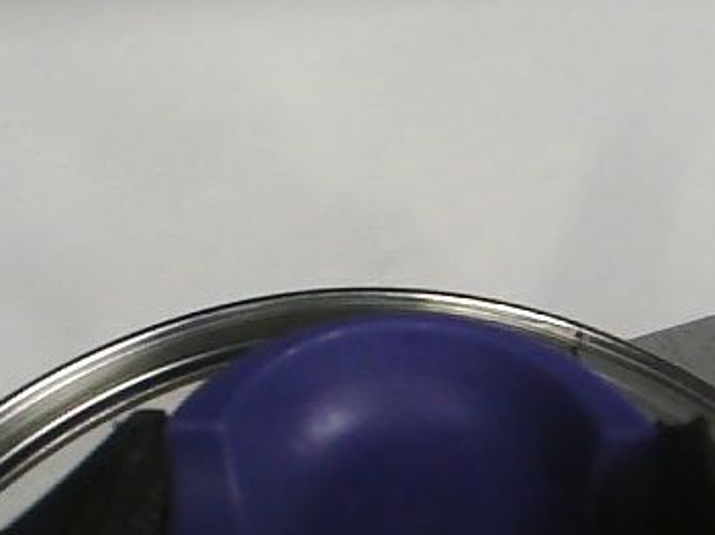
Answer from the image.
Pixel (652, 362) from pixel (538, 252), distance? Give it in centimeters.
About 34.1 centimeters

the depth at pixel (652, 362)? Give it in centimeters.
About 19.2 centimeters

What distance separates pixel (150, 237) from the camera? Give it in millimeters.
About 424 millimeters

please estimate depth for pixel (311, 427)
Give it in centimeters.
About 11.7 centimeters

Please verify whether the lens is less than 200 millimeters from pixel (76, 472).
Yes

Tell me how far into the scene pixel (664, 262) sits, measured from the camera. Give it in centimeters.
About 58.1 centimeters

